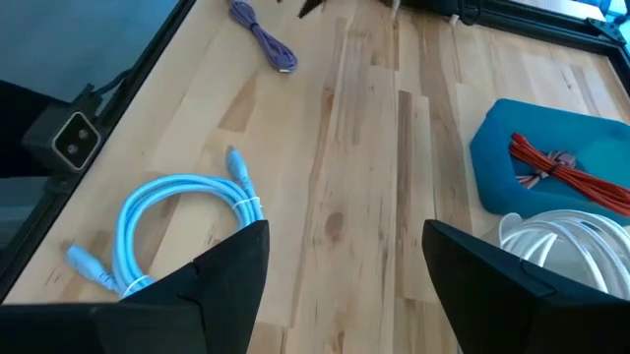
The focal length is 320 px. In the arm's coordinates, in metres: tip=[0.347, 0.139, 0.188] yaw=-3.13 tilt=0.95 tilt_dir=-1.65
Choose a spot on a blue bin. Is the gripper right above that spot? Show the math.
Blue bin: at (551, 147)
Going straight down, the gripper lands at: (306, 324)
Gap right in the image: about 0.319 m
Gap up in the image: about 0.219 m
Image right, in the arm's axes = (cos(yaw), sin(yaw)) = (cos(-3.13), sin(-3.13)) = (-1.000, -0.012)
Image up, in the arm's axes = (-sin(yaw), cos(yaw)) = (0.012, -1.000)
Move = gap right * image right + gap up * image up = 0.319 * (-1.000, -0.012) + 0.219 * (0.012, -1.000) = (-0.316, -0.223) m
Goal = tip + move = (0.347, 0.139) + (-0.316, -0.223) = (0.031, -0.084) m
Distance to move = sqrt((-0.316)^2 + (-0.223)^2) = 0.387 m
Lined up (within 0.02 m)? 0.387 >= 0.02, so no
